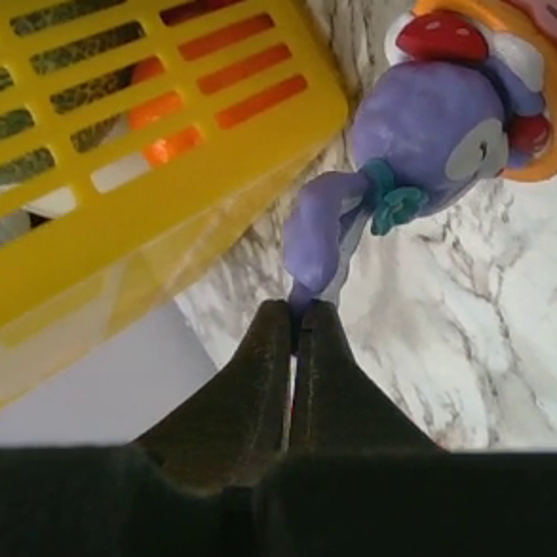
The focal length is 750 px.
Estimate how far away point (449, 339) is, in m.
0.332
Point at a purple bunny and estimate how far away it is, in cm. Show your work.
Position in the image: (428, 134)
Edge pixels: (285, 245), (493, 84)
Size in pixels = sqrt((493 - 285)**2 + (245 - 84)**2) = 263 px
True size ~ 5.1 cm
Distance from the camera = focal length * true size / size in pixels = 750 * 5.1 / 263 = 14.5 cm
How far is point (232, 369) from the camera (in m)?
0.108
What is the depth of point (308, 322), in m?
0.131
